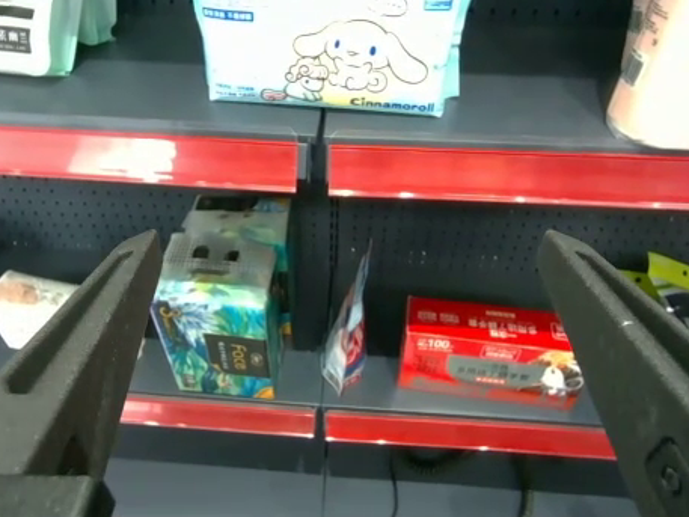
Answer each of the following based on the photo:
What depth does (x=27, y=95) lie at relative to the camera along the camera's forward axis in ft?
1.370

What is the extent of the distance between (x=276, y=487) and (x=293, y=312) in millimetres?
440

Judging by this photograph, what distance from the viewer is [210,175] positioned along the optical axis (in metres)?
0.391

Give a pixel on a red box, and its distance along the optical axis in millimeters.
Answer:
(483, 350), 626 millimeters

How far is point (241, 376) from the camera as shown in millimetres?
626

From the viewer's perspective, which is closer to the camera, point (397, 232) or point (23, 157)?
point (23, 157)

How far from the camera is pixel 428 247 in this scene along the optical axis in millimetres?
807

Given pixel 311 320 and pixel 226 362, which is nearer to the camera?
pixel 226 362

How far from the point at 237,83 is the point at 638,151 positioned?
32.1 cm

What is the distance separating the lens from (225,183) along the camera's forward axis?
392 millimetres

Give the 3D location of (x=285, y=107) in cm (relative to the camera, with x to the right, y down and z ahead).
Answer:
(-5.1, -13.0, 42.8)

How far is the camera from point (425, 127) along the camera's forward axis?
408 millimetres

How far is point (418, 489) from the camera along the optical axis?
3.212 ft

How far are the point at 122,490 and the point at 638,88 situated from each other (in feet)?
3.472

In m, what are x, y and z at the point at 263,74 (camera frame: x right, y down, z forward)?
(-0.067, -0.151, 0.404)

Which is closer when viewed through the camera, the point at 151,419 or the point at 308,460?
the point at 151,419

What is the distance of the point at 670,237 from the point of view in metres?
0.802

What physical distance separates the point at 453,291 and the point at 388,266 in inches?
4.88

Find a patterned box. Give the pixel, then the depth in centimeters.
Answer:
[219,312], 54.4 centimeters
